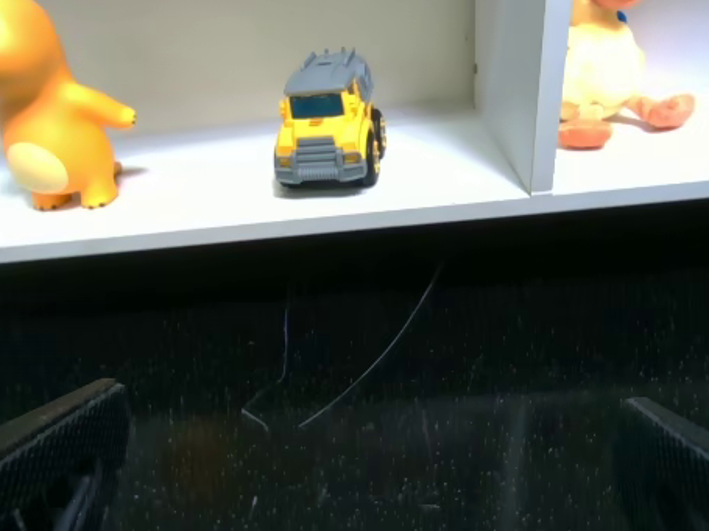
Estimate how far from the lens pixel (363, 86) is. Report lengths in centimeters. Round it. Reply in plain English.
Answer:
The depth is 32 centimeters.
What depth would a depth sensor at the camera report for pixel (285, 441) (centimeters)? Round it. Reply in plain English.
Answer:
The depth is 28 centimeters.
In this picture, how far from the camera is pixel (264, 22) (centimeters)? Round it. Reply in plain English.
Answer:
Depth: 42 centimeters.
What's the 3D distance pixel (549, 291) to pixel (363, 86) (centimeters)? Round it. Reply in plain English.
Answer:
19 centimeters
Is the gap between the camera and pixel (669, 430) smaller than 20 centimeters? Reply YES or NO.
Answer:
YES
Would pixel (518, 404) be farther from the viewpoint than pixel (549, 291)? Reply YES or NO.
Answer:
NO
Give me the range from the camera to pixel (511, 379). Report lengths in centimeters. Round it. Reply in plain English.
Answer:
30 centimeters or so.
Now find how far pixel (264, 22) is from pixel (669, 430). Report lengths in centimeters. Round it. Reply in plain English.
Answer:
It's about 42 centimeters.
